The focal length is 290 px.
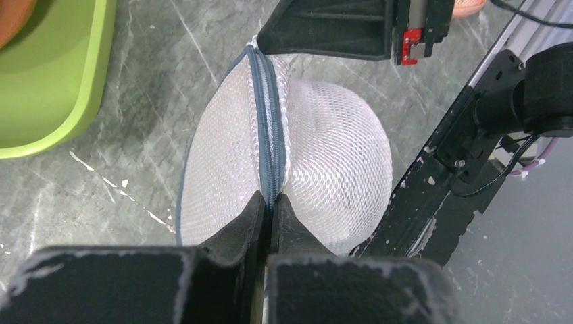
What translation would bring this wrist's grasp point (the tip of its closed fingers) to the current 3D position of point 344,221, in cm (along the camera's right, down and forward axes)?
(4.1, 1.7, 2.6)

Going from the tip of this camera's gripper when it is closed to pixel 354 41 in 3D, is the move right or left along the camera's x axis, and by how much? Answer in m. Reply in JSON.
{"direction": "right", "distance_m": 0.045}

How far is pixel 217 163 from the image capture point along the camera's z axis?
190 mm

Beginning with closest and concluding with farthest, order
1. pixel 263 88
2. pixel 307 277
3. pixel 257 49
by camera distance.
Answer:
pixel 307 277 → pixel 263 88 → pixel 257 49

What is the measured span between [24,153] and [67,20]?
168 millimetres

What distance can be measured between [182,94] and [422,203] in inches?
12.81

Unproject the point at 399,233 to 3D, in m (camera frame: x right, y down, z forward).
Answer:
(0.145, 0.088, 0.369)

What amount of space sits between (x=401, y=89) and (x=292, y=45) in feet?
0.846

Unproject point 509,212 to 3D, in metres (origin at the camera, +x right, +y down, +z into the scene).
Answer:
(0.312, 0.068, 0.402)

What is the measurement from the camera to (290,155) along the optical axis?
141 mm

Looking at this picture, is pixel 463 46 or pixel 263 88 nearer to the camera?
pixel 263 88

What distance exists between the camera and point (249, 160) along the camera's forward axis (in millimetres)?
156

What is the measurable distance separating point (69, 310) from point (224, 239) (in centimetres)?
5.6

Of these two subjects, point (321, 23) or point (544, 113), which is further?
point (544, 113)

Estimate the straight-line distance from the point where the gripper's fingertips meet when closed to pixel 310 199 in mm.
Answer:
22

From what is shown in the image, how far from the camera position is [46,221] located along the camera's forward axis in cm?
29.3

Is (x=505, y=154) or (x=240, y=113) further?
(x=505, y=154)

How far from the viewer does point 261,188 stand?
138 mm

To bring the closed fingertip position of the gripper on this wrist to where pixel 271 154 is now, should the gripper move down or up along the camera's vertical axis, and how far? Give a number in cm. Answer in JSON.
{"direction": "up", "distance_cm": 2.2}

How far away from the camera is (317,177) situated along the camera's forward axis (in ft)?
0.528

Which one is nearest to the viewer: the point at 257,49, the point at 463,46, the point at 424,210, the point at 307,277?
the point at 307,277

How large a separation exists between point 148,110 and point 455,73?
1.324ft

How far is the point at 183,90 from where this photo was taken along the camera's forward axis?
329mm

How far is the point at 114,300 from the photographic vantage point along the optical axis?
0.100 feet

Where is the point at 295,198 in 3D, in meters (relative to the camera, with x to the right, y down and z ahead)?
(0.005, 0.018, 0.154)

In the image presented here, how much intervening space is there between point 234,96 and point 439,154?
307 millimetres

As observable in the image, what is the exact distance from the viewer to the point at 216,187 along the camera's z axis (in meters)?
0.185
